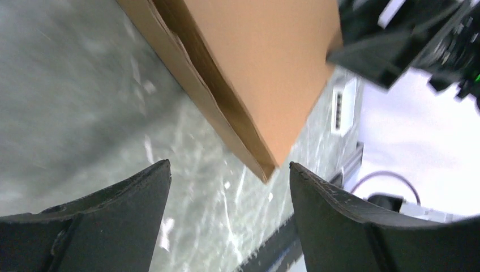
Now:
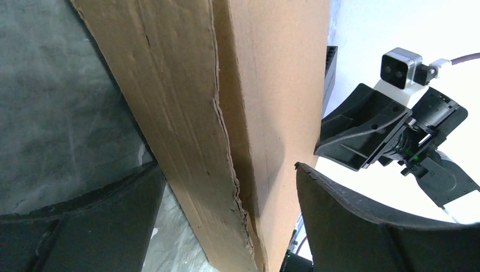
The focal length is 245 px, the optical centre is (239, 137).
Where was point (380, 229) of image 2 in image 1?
on the gripper
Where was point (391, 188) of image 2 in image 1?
[462, 129]
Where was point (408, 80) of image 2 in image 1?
out of view
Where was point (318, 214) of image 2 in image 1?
on the gripper
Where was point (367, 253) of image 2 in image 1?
on the gripper
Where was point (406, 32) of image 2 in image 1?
out of view
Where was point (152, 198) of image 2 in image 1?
on the gripper
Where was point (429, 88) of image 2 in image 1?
out of view
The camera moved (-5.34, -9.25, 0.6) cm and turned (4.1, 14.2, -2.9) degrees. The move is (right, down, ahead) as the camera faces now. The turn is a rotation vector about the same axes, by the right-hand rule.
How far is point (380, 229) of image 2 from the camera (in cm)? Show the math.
Match in image 1: it moves with the camera, so can't triangulate
Estimated depth: about 6.0 cm
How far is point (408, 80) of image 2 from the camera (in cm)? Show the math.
Match in image 1: out of view, so can't triangulate
Estimated depth: about 30.6 cm
